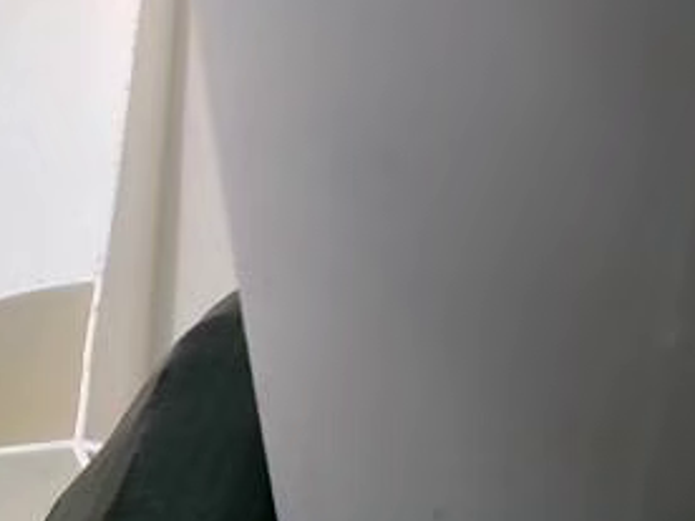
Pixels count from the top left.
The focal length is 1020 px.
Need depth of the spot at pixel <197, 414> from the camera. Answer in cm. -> 6.7 centimeters
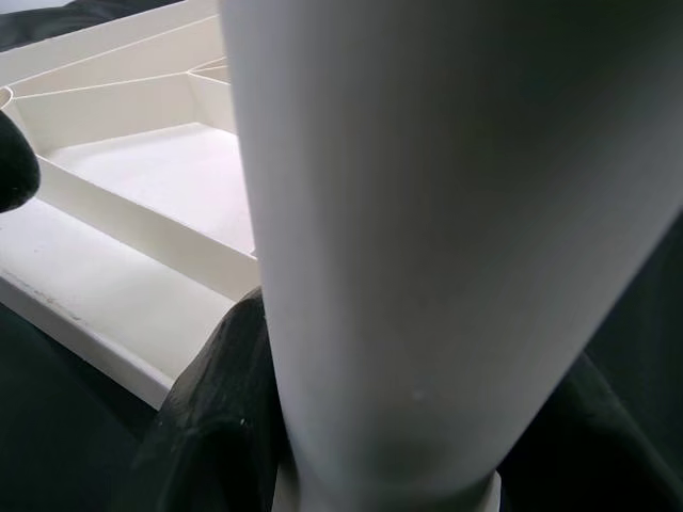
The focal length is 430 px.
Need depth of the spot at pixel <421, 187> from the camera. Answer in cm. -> 4.6 centimeters
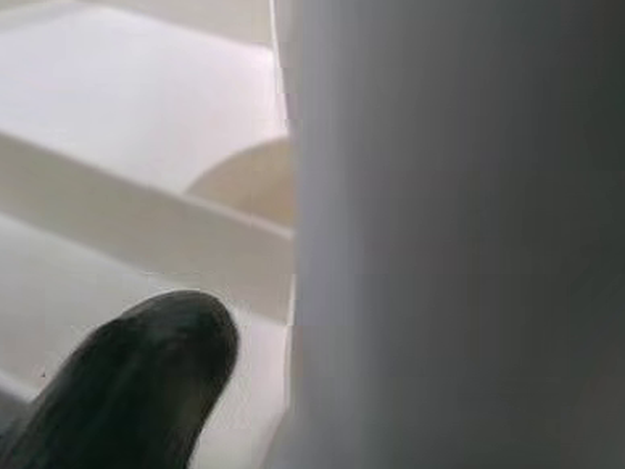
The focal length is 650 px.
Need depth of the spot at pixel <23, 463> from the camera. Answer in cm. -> 6.0 centimeters
